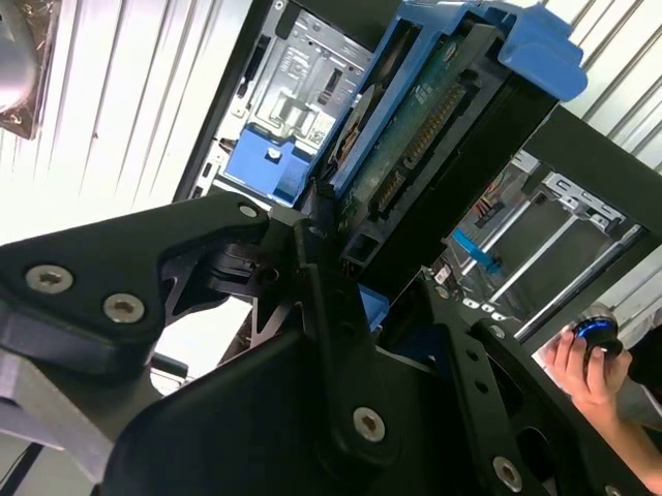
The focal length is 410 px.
Compute the depth of the disk @ (434,135) in camera coordinates. Tell me briefly. Maybe 10.3 cm.
Checking: how far is pixel (609,296) from my camera right now? Tell me briefly. Depth: 57.6 cm.
how far away is pixel (543,92) from the camera in this shot
Answer in a sentence. It's 9.2 cm away.
Estimate the camera's range to pixel (289,338). Answer in a sentence. I'd estimate 8.2 cm.
Tell me the distance from the viewpoint to pixel (345,178). Tell me briefly. 14.4 cm from the camera.
